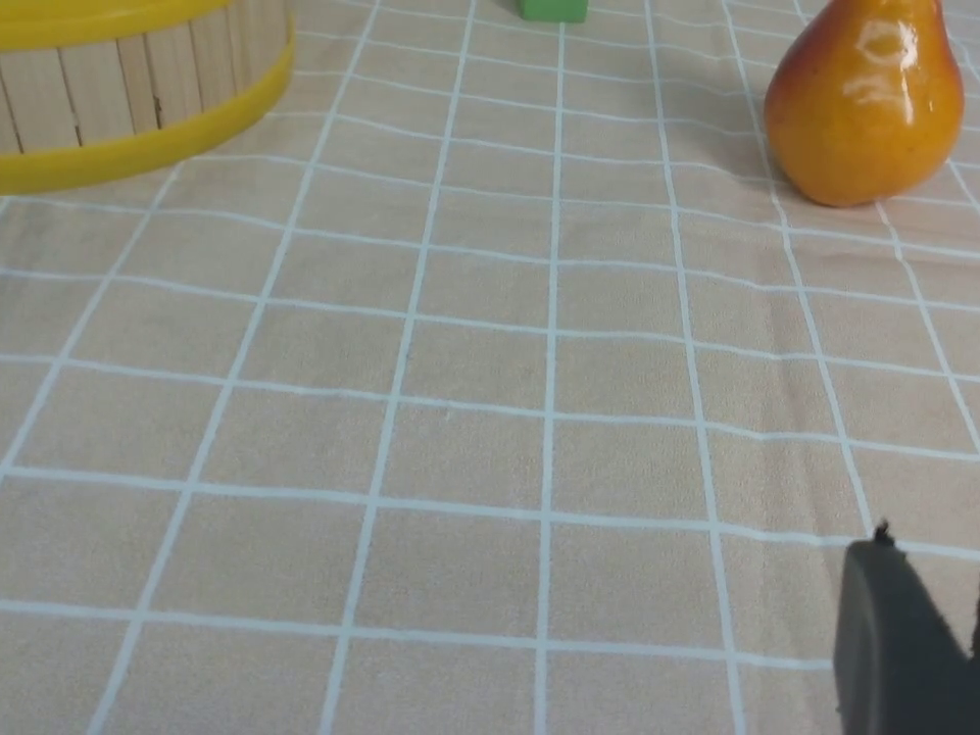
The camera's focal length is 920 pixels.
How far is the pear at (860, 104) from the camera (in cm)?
37.3
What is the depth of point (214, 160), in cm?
36.3
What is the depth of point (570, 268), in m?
0.347
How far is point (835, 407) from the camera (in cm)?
31.2
